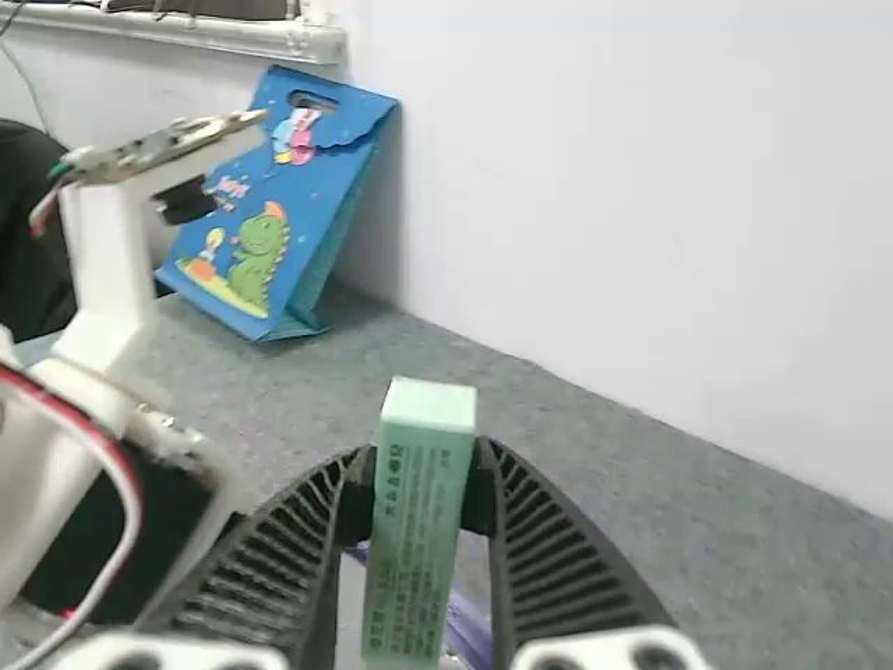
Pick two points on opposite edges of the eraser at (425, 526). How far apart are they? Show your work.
True size ≈ 1.7 cm
Endpoints: (373, 520), (458, 530)
Apparent size = √((458 − 373)² + (530 − 520)²) = 86 px
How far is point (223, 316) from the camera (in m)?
0.708
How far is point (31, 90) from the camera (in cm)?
122.0
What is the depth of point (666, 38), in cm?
47.4
